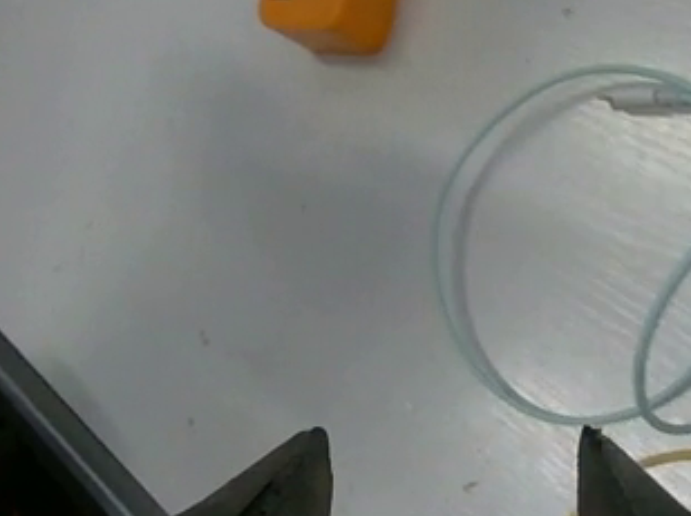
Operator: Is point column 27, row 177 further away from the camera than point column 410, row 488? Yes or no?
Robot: Yes.
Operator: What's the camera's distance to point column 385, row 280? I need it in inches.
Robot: 14.3
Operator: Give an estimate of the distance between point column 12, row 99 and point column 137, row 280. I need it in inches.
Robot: 7.1
